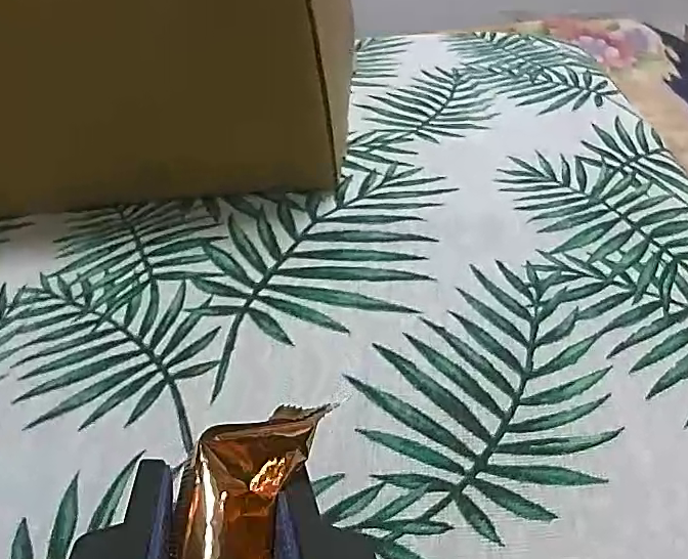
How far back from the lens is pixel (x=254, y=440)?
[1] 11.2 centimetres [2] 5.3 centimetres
[1] 11.2 centimetres
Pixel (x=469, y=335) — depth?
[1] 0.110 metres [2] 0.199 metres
[2] 0.199 metres
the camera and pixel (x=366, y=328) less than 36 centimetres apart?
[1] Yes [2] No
[1] Yes
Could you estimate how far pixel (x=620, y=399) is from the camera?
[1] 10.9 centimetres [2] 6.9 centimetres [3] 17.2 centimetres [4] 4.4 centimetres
[3] 17.2 centimetres
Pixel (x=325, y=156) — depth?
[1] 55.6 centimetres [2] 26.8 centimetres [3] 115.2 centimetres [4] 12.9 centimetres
[2] 26.8 centimetres
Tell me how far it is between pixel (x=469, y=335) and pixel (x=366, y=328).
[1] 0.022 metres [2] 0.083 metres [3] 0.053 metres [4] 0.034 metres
[4] 0.034 metres
